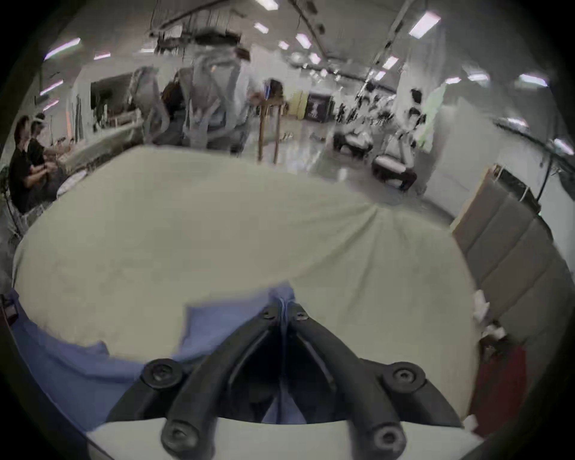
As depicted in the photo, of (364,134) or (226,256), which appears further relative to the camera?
(364,134)

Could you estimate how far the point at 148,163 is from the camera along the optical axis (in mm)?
585

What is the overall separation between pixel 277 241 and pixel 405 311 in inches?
12.17

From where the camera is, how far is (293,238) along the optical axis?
14.68 inches

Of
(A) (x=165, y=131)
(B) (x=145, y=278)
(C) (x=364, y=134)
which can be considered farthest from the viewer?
(C) (x=364, y=134)

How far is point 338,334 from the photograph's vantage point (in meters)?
0.23

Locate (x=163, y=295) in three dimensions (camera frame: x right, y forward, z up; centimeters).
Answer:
(-20.8, 22.3, -10.8)

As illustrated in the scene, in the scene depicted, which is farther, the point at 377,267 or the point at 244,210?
the point at 244,210

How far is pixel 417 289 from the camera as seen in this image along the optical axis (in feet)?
1.01

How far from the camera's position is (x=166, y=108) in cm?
98.9

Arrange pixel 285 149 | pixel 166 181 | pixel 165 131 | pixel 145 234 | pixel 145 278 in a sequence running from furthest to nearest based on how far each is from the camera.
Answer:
pixel 285 149 → pixel 165 131 → pixel 166 181 → pixel 145 234 → pixel 145 278

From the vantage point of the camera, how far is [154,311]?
0.651 ft

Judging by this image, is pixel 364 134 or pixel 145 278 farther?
pixel 364 134

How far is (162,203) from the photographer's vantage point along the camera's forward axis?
1.282 ft

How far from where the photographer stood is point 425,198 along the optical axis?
2093 millimetres

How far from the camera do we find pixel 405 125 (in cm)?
164.0

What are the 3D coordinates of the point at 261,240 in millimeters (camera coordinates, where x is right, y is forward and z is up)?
(-54, 353, -22)

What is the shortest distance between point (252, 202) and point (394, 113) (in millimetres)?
2433

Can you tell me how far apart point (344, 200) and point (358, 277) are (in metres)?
0.30

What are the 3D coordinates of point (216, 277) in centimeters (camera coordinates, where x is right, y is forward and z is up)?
(-12.4, 27.2, -8.2)

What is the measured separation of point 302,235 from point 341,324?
20.7cm

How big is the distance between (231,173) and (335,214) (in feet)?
1.25

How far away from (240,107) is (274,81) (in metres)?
0.66
